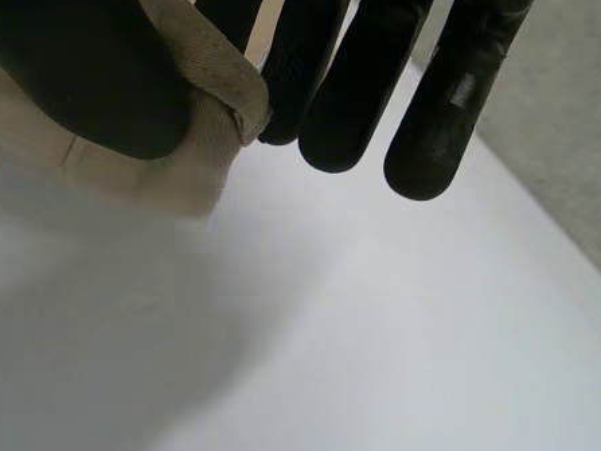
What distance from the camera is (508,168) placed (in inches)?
25.16

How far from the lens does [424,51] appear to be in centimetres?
64.1

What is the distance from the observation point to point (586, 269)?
59.9 centimetres

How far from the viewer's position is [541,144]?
0.616m

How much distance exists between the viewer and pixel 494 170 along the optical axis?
1.959 feet

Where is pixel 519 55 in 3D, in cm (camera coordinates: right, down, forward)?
(24.3, -18.9, 59.6)

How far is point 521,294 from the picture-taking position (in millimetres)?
484

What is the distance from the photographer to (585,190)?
24.03 inches

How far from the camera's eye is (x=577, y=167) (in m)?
0.606

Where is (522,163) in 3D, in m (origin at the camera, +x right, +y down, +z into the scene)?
(0.256, -0.073, 0.631)

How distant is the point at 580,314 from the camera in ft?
1.752
